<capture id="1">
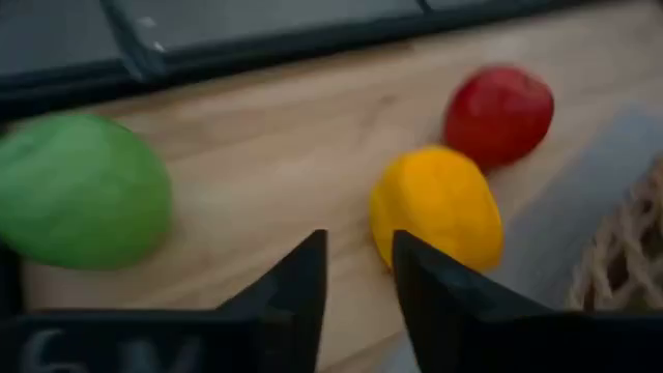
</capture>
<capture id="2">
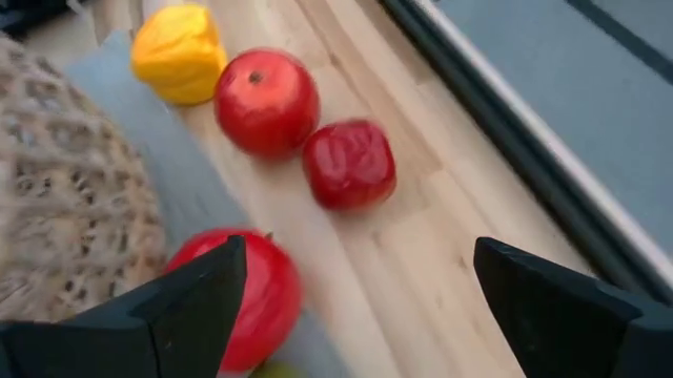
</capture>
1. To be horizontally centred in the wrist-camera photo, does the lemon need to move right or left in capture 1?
left
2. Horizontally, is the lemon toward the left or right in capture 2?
left
